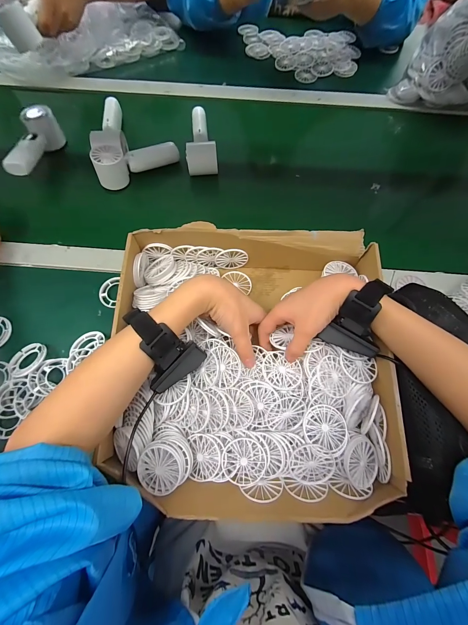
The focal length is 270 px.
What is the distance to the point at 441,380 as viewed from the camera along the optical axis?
28.7 cm

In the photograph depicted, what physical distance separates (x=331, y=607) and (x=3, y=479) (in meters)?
0.262

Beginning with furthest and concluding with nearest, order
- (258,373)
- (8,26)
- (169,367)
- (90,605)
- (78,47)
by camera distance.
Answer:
(78,47) > (8,26) > (258,373) > (169,367) > (90,605)

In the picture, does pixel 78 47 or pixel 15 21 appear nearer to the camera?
pixel 15 21

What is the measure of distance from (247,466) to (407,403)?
0.193 m

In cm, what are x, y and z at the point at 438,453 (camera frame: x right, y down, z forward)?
(21.0, 14.5, 27.9)

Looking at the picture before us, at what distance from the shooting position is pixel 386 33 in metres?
0.608

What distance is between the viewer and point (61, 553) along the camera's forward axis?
6.74 inches

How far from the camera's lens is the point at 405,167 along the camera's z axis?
73.3cm

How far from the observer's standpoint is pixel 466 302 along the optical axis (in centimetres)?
39.9

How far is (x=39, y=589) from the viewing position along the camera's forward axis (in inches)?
6.41

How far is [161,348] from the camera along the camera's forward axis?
0.281 meters

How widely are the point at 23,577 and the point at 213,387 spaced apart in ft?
0.678

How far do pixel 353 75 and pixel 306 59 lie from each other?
0.117 metres

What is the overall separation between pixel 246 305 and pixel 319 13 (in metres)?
0.682

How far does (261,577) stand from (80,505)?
204 mm

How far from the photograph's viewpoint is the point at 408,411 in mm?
300

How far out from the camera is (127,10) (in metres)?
0.707

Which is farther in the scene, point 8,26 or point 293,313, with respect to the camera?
point 8,26

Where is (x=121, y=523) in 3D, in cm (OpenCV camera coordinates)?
(-8.6, 16.2, 20.8)

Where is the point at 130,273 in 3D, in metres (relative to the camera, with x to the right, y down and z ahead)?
(-0.144, -0.055, 0.374)

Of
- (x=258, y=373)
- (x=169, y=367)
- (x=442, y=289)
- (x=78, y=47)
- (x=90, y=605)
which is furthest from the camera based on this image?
(x=78, y=47)
